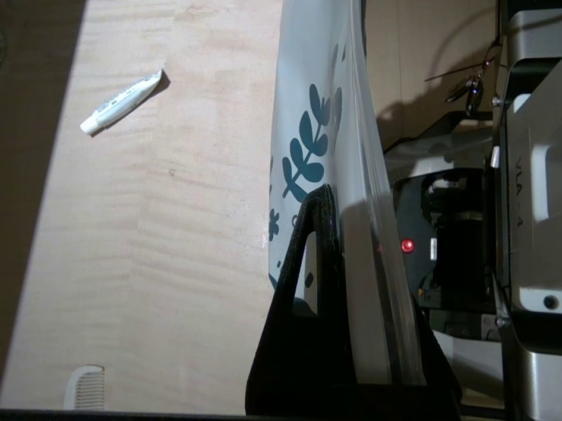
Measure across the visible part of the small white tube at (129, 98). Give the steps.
Real size ≈ 7.2 cm
Edge pixels: (83, 131), (164, 74)
Size in the image = sqrt((164 - 83)^2 + (131 - 74)^2) = 99 px
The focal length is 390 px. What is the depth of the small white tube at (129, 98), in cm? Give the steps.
Depth = focal length * real size / size in the image = 390 * 7.2 / 99 = 28.4 cm
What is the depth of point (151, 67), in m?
0.29
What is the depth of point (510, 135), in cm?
35.8
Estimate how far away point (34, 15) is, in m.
0.32
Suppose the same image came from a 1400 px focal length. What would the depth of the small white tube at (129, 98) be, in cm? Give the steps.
Depth = focal length * real size / size in the image = 1400 * 7.2 / 99 = 101.8 cm
